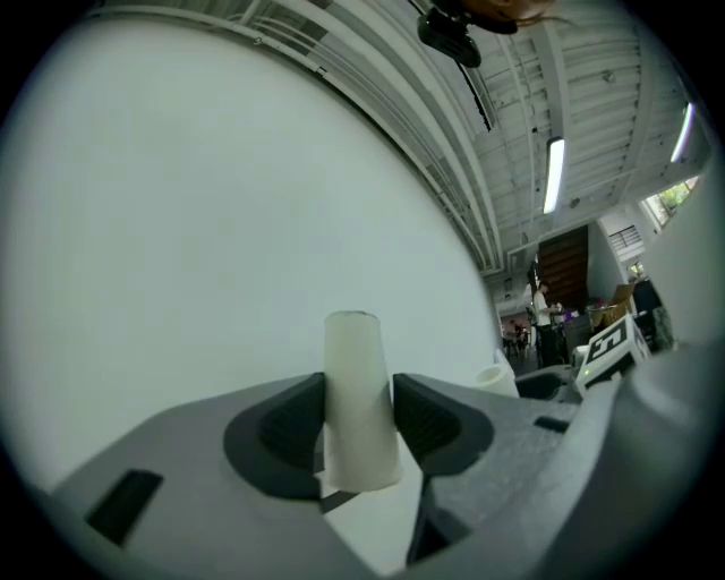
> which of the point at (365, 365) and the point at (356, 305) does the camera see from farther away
The more distant is the point at (356, 305).
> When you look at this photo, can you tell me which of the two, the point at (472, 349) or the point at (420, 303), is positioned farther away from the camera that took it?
It would be the point at (472, 349).
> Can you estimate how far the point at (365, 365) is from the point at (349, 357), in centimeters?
Around 1.2 centimeters.
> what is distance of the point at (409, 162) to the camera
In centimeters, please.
Depth: 120.5 centimeters.
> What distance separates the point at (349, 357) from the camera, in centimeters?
Its depth is about 10.8 centimeters.
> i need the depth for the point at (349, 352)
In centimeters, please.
10.9 centimeters from the camera.
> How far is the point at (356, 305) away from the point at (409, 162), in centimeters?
The distance is about 146.2 centimeters.
